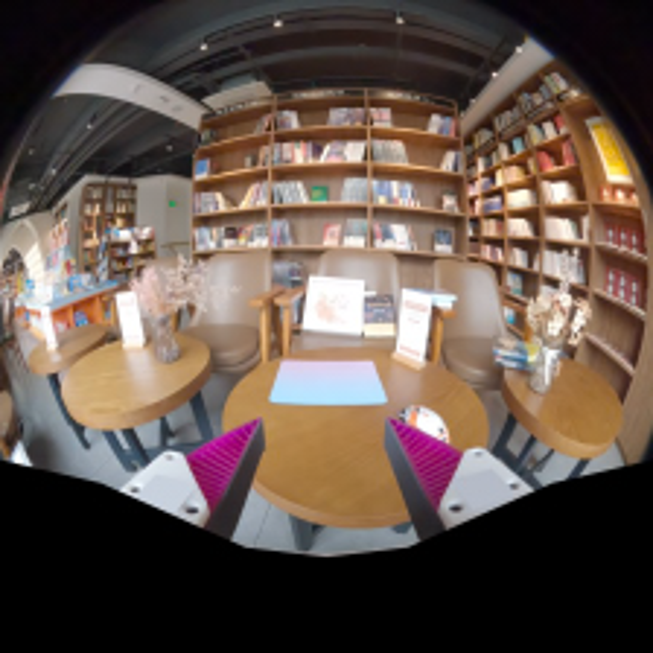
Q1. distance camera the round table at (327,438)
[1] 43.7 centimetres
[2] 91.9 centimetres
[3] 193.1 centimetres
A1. [1]

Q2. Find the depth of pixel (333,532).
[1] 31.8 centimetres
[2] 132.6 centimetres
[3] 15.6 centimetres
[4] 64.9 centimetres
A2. [4]

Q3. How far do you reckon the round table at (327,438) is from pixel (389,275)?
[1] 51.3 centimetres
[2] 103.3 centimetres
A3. [2]

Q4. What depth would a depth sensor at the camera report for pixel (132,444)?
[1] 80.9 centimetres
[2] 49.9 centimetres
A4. [2]

